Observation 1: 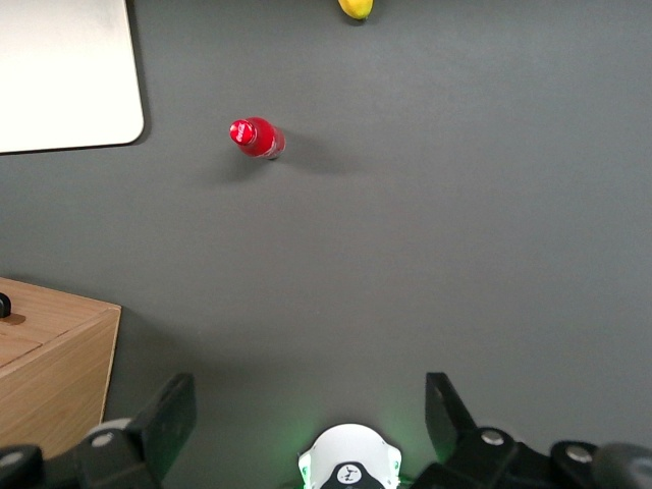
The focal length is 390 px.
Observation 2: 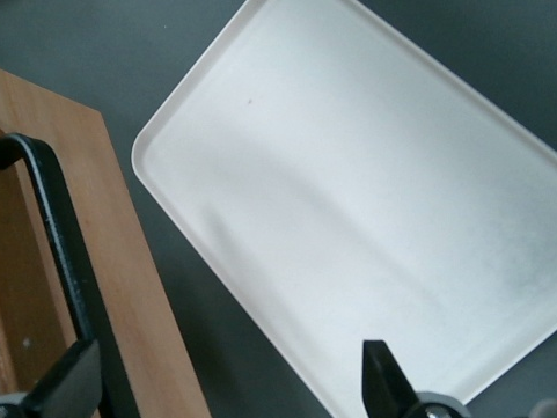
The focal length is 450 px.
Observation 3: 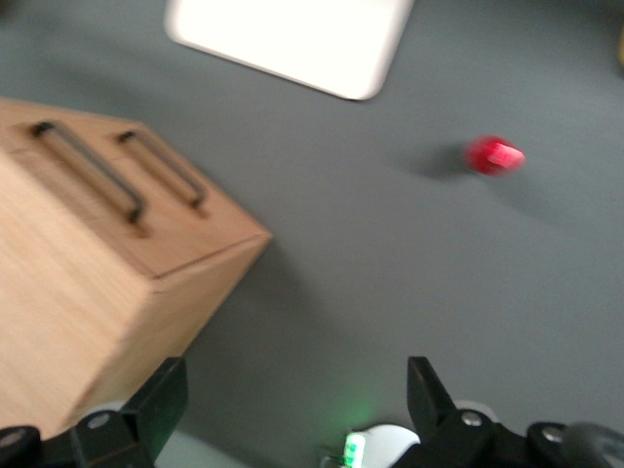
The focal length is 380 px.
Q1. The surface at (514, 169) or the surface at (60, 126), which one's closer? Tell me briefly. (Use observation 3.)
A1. The surface at (60, 126) is nearer.

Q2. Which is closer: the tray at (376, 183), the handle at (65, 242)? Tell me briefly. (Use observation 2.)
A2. I'd say the handle.

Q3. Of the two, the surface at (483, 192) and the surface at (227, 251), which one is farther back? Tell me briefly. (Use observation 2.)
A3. I think the surface at (227, 251).

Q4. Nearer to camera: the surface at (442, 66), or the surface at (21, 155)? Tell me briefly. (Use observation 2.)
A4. The closer one is the surface at (21, 155).

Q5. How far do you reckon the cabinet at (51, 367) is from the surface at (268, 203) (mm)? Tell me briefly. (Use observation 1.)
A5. Straight line: 385 mm.

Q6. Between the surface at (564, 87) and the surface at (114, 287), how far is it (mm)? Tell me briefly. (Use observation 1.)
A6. Approximately 817 mm.

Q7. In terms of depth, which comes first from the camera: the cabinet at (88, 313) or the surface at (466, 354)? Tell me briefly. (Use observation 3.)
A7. That would be the cabinet at (88, 313).

